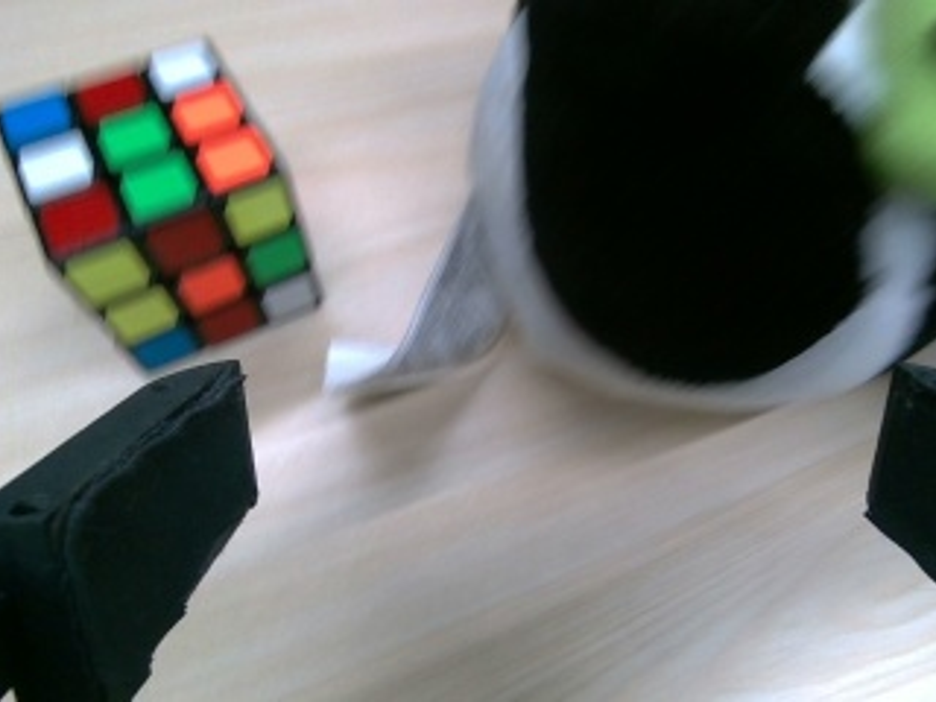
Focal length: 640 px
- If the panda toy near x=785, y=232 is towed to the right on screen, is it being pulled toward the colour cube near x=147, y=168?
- no
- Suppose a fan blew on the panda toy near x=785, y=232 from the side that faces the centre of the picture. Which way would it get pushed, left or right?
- right
